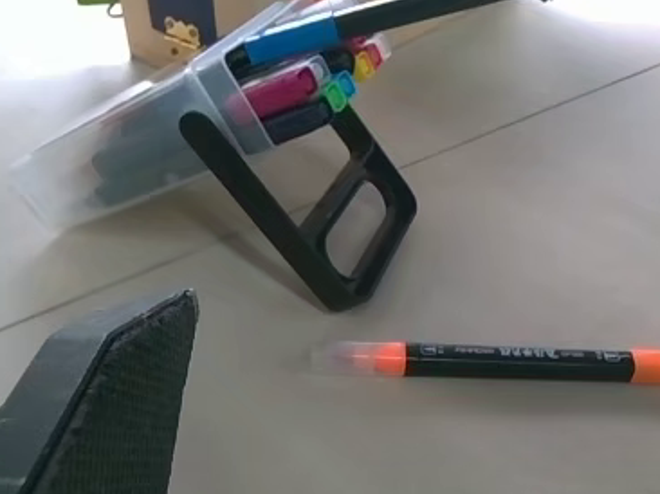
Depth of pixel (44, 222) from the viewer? About 312 mm from the camera.
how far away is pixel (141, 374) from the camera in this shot 81 mm or so.
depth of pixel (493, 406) Estimated at 231 mm.
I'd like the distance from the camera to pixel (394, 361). Depth: 242 mm.
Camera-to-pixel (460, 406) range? Pixel (460, 406) sits about 232 mm away.
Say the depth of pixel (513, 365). The camera is 238 mm from pixel (513, 365).
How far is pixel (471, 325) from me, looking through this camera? The depth is 262 mm.
